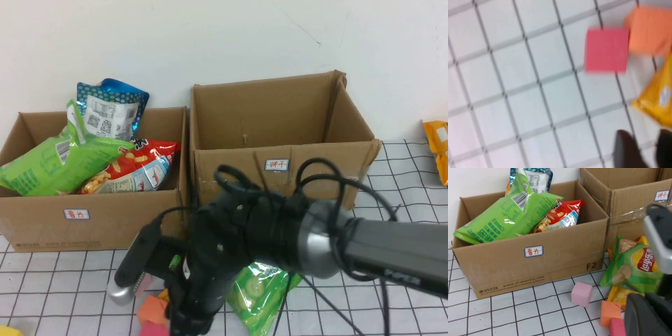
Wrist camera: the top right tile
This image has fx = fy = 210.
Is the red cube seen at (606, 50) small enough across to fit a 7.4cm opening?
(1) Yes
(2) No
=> 1
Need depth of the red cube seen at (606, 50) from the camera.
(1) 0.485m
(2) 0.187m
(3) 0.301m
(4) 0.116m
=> 2
